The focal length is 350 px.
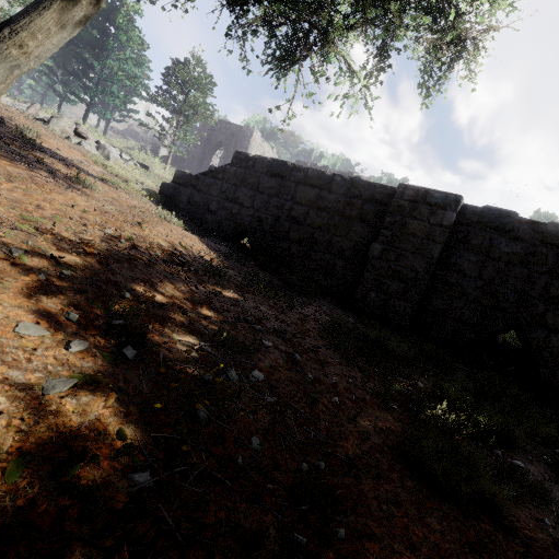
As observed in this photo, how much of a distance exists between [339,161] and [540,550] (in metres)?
73.4

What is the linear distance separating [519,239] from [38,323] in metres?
7.75

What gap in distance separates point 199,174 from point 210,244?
3.67 metres

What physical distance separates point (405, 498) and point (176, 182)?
10359 mm

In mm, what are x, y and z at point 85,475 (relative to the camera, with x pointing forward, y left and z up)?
(1352, 770, -781)

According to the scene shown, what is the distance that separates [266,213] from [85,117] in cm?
2578

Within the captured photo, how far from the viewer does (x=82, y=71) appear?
27289mm

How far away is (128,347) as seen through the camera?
2.16m

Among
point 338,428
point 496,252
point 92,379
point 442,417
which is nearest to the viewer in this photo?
point 92,379

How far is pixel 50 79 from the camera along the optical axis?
111 ft

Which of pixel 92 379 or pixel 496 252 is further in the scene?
pixel 496 252

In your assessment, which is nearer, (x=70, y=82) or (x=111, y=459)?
(x=111, y=459)

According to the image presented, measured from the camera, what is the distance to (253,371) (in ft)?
9.56

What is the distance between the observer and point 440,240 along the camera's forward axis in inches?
279

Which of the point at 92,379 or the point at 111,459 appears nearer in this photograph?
the point at 111,459

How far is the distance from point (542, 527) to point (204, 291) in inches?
153

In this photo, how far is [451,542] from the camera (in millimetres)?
1917

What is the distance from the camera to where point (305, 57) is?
622 cm

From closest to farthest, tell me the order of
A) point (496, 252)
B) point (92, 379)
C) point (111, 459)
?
point (111, 459), point (92, 379), point (496, 252)

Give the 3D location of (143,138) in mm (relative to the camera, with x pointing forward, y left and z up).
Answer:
(65817, 24439, 25186)

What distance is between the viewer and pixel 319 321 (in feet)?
18.1

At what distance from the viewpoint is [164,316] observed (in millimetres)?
3104

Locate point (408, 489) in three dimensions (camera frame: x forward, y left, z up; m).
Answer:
(2.21, -0.86, -1.40)
